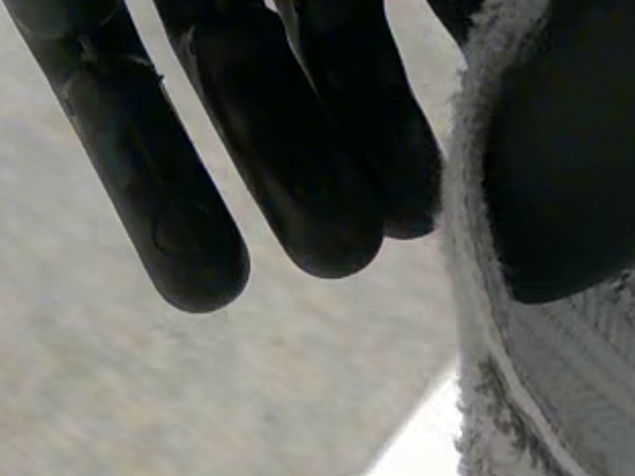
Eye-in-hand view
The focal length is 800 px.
how far away is the spot at pixel (143, 420) from the camera in this shot
Round it.
Answer: 69 centimeters
Can you tell if the spot at pixel (133, 9) is more than 160 centimeters away from the camera?
Answer: nope
Please determine how far apart the spot at pixel (55, 389) and the spot at pixel (60, 180) are. Round it.
Answer: 17 centimeters
